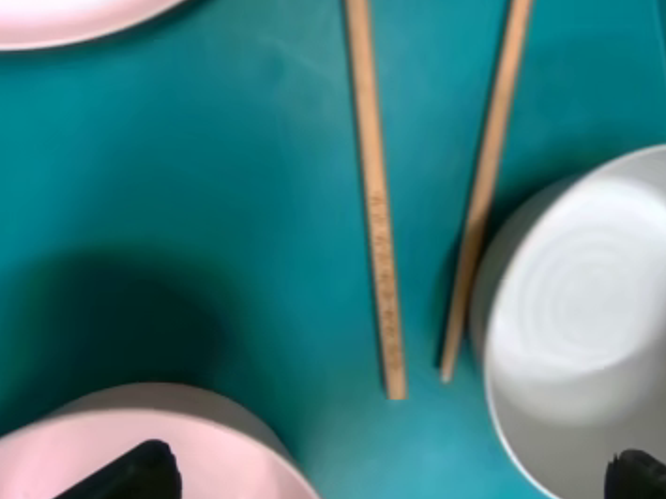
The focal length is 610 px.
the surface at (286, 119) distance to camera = 19.7 centimetres
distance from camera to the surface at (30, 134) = 19.1 centimetres
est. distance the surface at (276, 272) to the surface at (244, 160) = 3.8 centimetres
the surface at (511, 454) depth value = 17.2 centimetres
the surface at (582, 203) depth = 20.7 centimetres
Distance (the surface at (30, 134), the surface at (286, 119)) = 7.5 centimetres
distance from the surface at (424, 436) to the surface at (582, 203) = 10.2 centimetres
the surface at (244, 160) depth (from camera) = 19.8 centimetres
